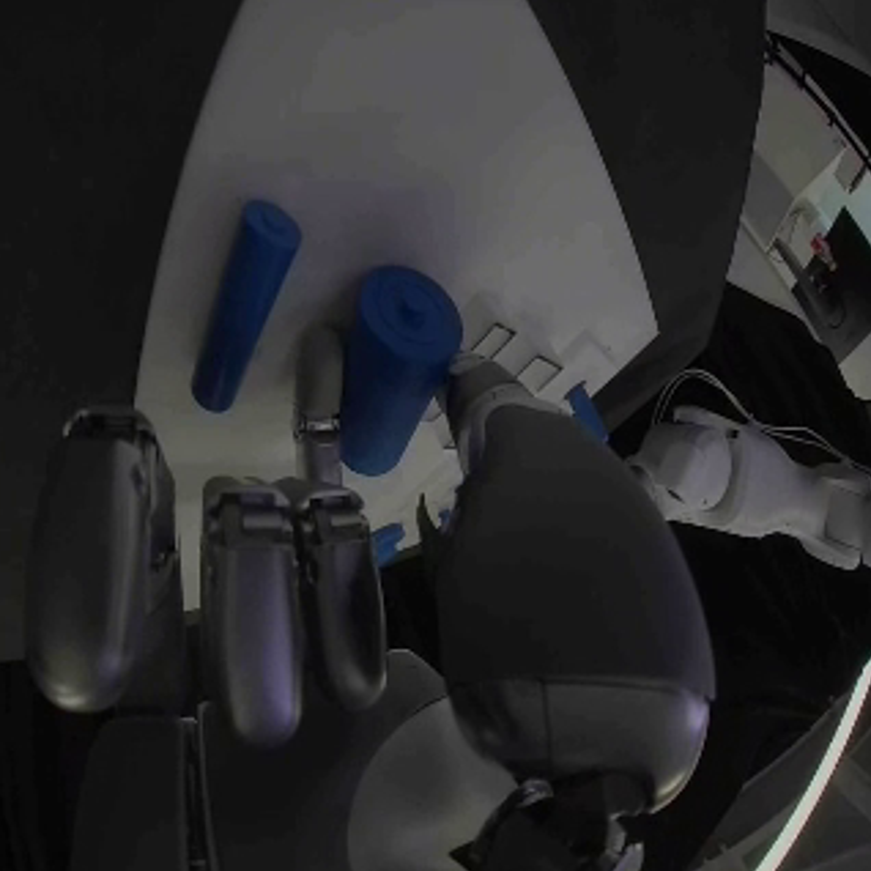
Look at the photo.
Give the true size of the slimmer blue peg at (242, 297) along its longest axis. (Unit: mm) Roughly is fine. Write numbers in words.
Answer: Forty-nine millimetres.
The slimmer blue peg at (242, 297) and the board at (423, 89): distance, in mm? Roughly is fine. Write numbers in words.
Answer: Fifty-seven millimetres.
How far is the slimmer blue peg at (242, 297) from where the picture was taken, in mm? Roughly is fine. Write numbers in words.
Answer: Seventy-seven millimetres.
